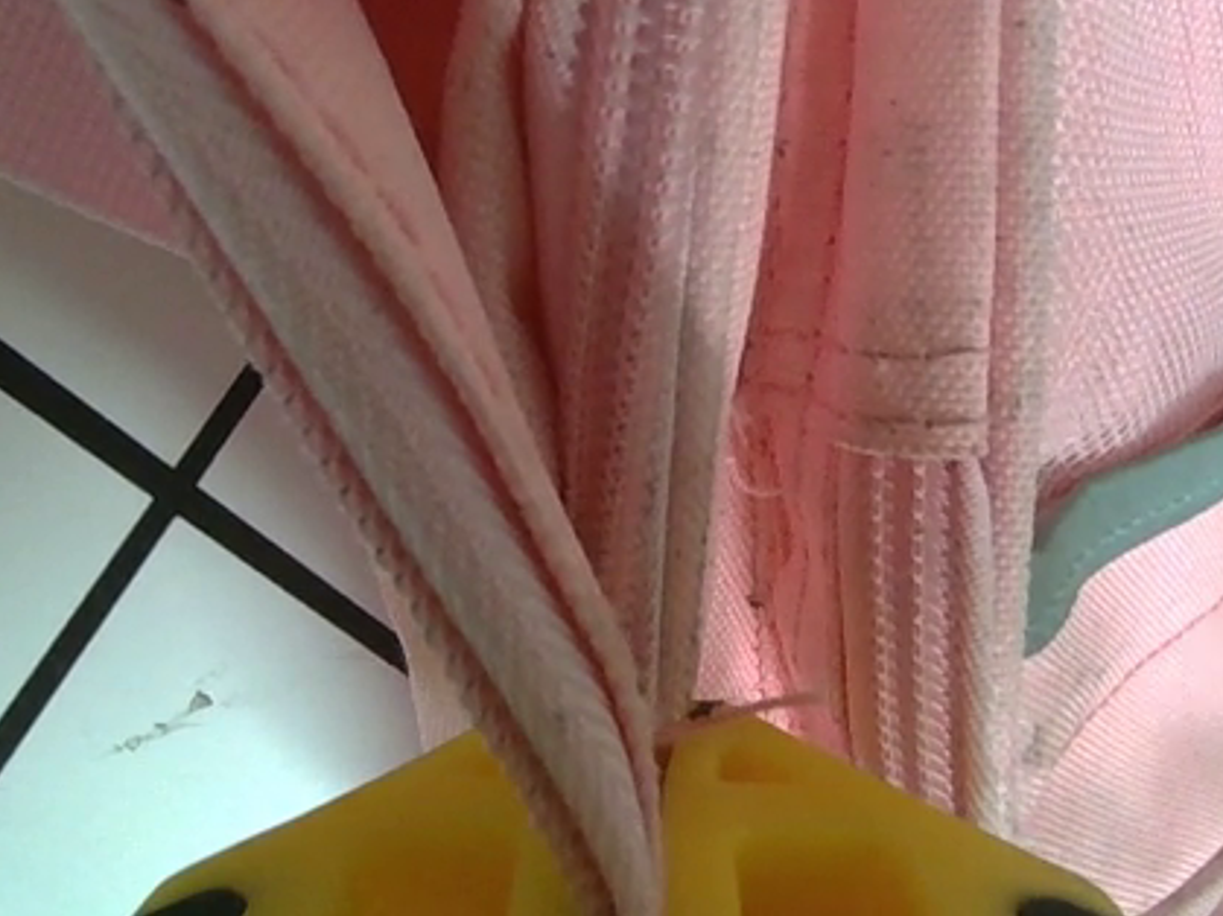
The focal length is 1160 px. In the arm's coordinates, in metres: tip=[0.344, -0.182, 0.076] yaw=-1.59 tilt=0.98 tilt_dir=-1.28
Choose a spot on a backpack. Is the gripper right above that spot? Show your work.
Backpack: pixel (833, 156)
Where the gripper would land: (151, 573)
Gap right in the image ≈ 0.025 m
Gap up in the image ≈ 0.047 m
Image right, in the arm's axes = (cos(yaw), sin(yaw)) = (cos(-1.59), sin(-1.59)) = (-0.019, -1.000)
Image up, in the arm's axes = (-sin(yaw), cos(yaw)) = (1.000, -0.019)
Move = gap right × image right + gap up × image up = 0.025 × (-0.019, -1.000) + 0.047 × (1.000, -0.019) = (0.047, -0.026) m
Target = tip + move = (0.344, -0.182) + (0.047, -0.026) = (0.391, -0.208) m
Distance to move = √(0.047² + (-0.026)²) = 0.054 m
Lined up (within 0.02 m)? 0.054 ≥ 0.02, so no
